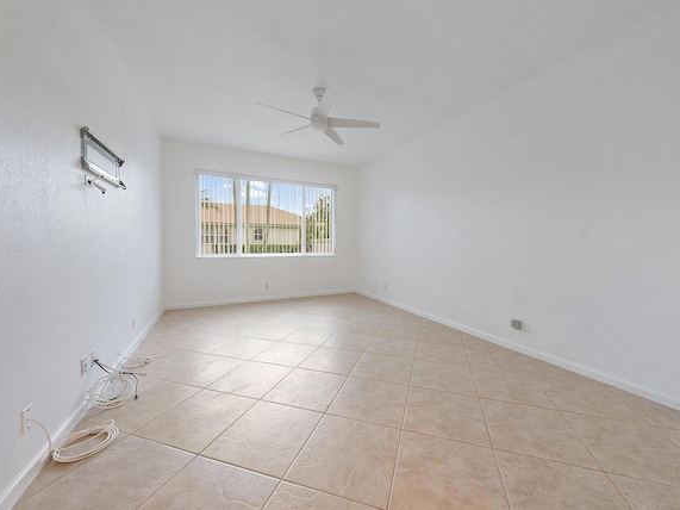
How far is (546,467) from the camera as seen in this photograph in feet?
4.57

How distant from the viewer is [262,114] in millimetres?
3675

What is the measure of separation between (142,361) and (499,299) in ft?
12.2

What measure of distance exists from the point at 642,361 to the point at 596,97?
2.16 meters

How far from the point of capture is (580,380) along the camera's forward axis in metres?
2.27

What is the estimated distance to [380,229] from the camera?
537 cm

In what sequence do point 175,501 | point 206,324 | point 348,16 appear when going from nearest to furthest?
point 175,501 → point 348,16 → point 206,324

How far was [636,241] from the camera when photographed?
2032 millimetres

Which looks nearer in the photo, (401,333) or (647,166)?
(647,166)

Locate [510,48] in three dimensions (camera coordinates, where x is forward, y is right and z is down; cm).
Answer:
(230, 146, -176)

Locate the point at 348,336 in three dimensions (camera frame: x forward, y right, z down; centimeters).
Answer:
(342, 12, 99)

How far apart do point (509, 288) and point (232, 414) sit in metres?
2.87

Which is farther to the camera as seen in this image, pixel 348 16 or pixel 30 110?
pixel 348 16

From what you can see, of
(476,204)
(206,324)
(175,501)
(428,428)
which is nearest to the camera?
(175,501)

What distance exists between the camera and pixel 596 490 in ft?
4.11

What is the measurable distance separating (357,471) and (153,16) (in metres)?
3.29

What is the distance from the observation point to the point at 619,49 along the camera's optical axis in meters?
2.08

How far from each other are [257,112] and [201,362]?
2966mm

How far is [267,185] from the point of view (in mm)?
5546

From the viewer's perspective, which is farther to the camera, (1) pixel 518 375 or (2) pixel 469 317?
(2) pixel 469 317

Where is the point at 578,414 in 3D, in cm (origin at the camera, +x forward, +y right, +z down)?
(183, 165, 109)

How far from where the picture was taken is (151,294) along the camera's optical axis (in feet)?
13.0

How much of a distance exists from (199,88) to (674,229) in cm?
441
